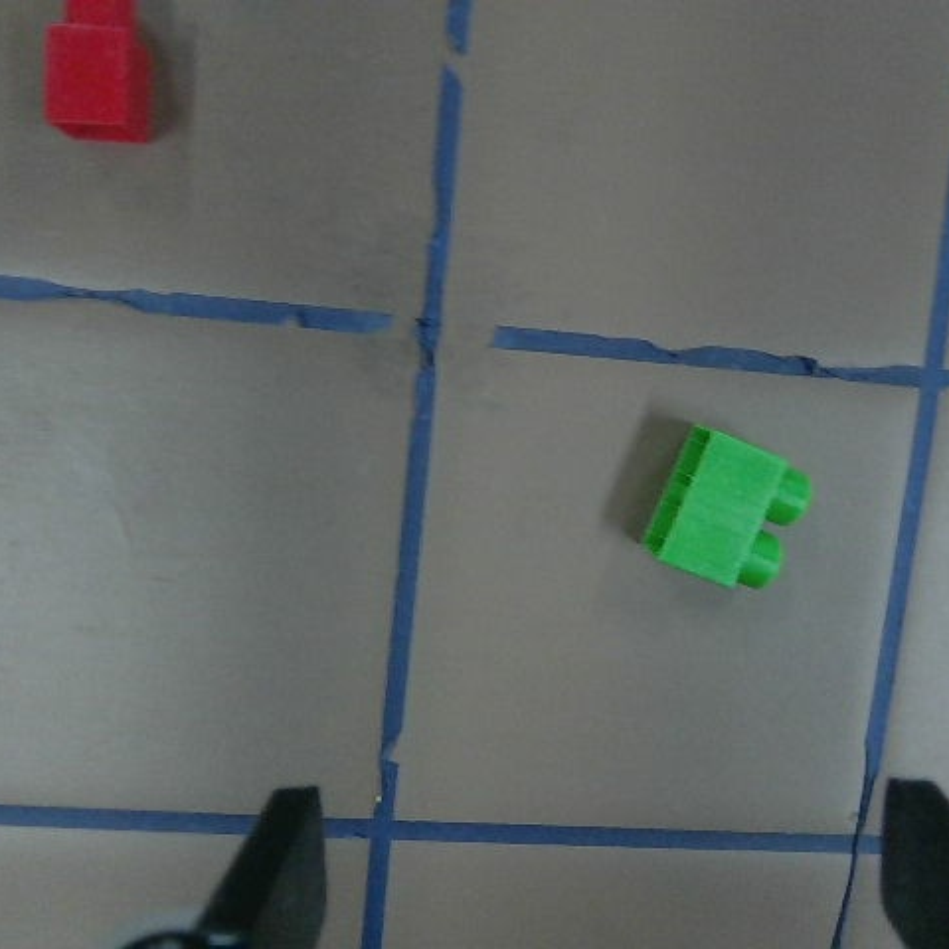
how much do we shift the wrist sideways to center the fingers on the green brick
7.5 centimetres right
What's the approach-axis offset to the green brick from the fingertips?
24.5 centimetres
